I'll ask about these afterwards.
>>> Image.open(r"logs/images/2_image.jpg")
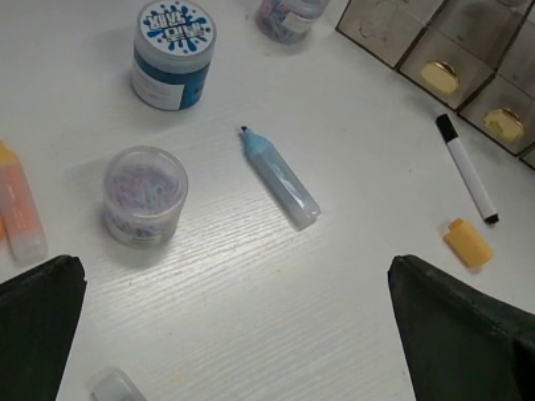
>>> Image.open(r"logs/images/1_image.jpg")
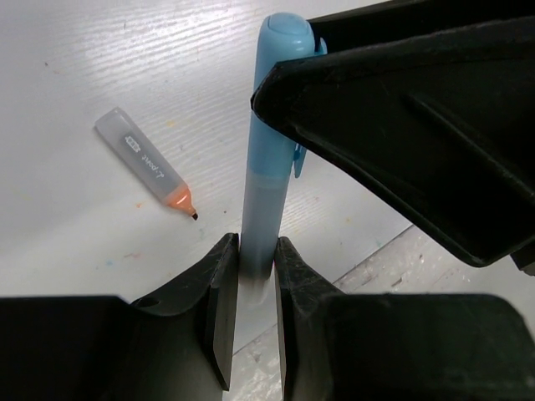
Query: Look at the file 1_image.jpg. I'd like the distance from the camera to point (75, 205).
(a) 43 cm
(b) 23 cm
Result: b
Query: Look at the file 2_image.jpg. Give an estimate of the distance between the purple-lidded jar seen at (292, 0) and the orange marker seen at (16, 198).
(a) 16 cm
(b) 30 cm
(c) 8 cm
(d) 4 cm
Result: b
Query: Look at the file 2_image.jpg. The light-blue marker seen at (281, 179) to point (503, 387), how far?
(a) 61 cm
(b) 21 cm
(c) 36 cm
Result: c
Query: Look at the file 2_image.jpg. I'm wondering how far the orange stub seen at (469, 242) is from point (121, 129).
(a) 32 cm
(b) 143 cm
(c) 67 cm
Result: a
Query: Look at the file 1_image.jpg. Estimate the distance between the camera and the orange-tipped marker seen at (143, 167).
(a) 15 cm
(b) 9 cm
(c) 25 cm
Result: c
